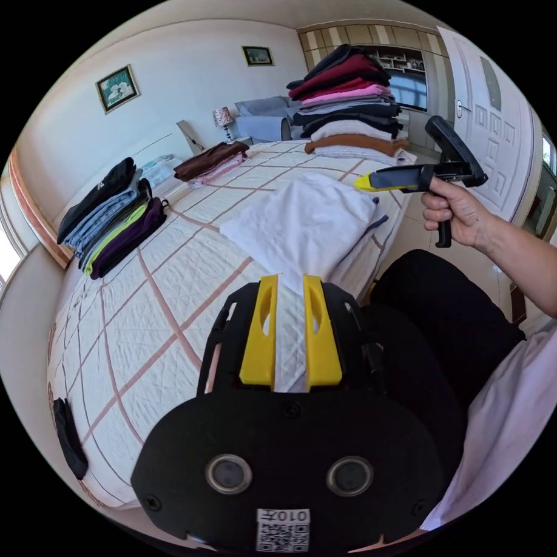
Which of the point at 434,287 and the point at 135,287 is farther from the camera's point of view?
the point at 135,287

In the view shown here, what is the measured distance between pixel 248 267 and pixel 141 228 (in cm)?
53.5

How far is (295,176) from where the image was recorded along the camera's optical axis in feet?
1.578

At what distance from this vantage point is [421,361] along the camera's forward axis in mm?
158

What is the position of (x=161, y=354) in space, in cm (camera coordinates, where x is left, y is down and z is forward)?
(18.8, 12.0, 21.8)

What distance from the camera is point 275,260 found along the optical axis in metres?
0.272

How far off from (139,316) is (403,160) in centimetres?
90.5

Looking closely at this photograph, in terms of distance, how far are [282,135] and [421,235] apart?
5.957 ft

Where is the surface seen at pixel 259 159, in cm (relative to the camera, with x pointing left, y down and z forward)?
(9.4, -57.2, 70.3)

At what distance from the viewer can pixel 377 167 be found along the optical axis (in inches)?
16.96

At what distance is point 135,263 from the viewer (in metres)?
0.418

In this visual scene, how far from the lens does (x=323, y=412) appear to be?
0.144 ft

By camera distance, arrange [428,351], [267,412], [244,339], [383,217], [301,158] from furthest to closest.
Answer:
[301,158] > [383,217] > [428,351] > [244,339] > [267,412]

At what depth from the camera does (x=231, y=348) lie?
7.3cm

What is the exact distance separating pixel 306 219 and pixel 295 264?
0.362 feet

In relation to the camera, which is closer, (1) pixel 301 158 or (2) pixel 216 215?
(2) pixel 216 215

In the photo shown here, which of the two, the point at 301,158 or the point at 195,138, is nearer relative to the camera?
the point at 301,158

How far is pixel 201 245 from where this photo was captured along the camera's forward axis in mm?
355

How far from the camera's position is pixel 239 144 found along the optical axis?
66.8 cm

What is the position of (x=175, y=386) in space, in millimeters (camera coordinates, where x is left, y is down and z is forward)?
(150, 155, 188)

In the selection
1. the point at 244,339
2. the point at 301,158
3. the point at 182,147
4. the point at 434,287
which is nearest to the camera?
the point at 244,339

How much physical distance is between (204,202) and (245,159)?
1.328 ft

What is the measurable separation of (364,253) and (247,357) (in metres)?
0.313
